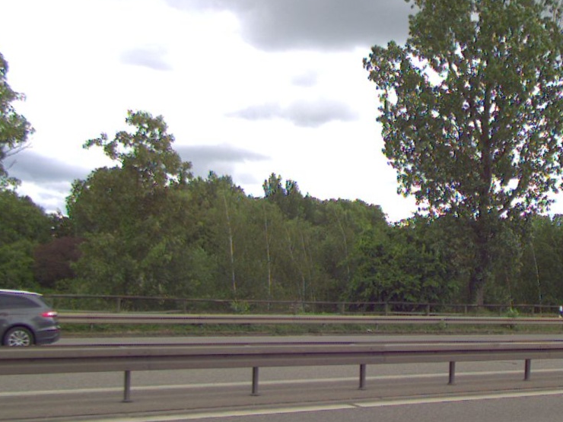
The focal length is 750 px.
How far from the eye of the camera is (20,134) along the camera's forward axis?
1219 inches

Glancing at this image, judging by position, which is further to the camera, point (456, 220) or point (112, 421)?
point (456, 220)

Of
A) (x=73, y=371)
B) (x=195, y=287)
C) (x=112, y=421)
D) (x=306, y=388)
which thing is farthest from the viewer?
(x=195, y=287)

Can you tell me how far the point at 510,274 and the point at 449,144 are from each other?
15245 millimetres

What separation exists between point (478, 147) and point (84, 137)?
74.1 feet

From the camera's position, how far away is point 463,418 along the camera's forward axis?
8.63 metres

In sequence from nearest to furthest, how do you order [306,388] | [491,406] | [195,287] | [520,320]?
[491,406] < [306,388] < [520,320] < [195,287]

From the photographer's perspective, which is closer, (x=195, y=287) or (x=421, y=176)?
(x=195, y=287)

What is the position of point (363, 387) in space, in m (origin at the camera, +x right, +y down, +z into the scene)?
(1.28, 2.63, 11.38)

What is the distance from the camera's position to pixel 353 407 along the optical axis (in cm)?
941

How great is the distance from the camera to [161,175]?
3389 centimetres

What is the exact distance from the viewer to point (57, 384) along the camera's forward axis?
10.8 meters

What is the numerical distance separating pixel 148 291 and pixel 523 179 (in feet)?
76.7

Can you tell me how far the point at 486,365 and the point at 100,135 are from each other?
2554 centimetres

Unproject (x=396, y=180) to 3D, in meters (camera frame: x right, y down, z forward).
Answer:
(7.15, -1.79, 46.41)

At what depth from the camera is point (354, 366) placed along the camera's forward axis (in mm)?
14346

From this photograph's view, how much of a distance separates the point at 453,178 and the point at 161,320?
2117 centimetres

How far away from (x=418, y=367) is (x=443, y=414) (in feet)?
18.3

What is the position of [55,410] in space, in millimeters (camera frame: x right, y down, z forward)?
(-2656, 2264, 8865)

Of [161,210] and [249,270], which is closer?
[161,210]

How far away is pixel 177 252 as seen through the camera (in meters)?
39.0

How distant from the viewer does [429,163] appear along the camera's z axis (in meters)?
41.7

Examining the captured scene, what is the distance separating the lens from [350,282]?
43.4 metres
